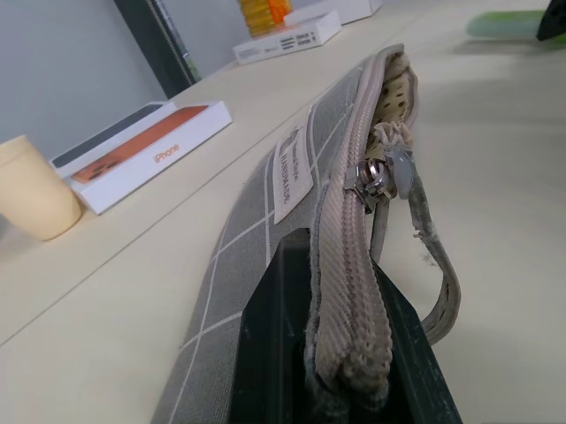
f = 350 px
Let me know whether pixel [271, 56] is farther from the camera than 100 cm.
nope

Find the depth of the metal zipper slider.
Depth: 7.9 cm.

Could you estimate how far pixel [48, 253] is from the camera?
Around 29.4 cm.

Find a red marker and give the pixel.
I can't find the red marker in this picture.

